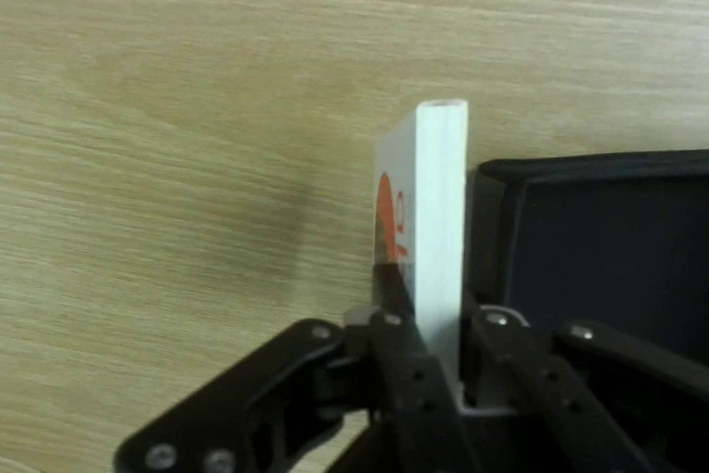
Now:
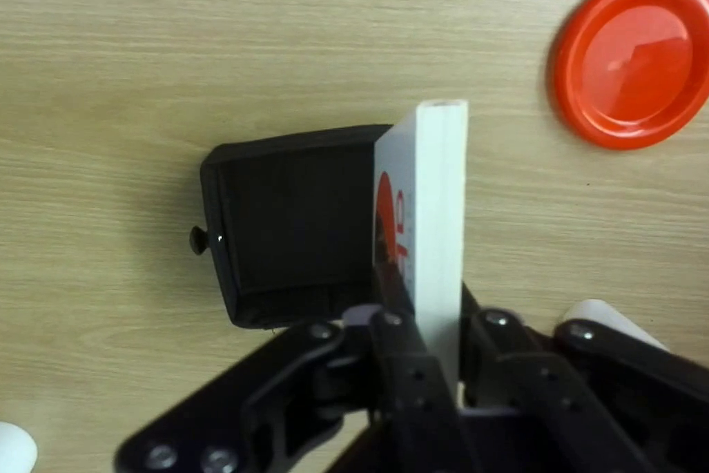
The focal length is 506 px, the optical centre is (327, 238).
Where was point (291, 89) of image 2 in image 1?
[630, 78]
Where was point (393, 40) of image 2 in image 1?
out of view
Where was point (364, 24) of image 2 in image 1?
out of view
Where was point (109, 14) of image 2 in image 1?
out of view
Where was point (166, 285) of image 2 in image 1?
hidden
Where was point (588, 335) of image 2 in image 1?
on the gripper
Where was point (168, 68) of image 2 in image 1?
[434, 30]
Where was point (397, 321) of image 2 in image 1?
on the gripper
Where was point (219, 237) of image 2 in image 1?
hidden
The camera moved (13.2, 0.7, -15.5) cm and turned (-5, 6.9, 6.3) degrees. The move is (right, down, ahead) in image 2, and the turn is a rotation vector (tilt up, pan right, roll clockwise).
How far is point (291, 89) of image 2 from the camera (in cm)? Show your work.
Match in image 1: (630, 78)
Lens distortion: small
With the camera's turn undone = (630, 78) rotated by (5, -6.9, -6.3) degrees = (540, 11)
Shift in x = 540 - 291 = 249 px
Pixels from centre = 540 - 327 = 213 px
Depth = (focal length * move right - pixels from centre * move ahead) / shift = (506 * 13.2 - 213 * (-15.5)) / 249 = (6679.2 - (-3301.5)) / 249 = 9980.7 / 249 = 40.1 cm
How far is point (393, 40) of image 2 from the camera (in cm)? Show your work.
Match in image 1: out of view, so can't triangulate
Depth: about 39.7 cm
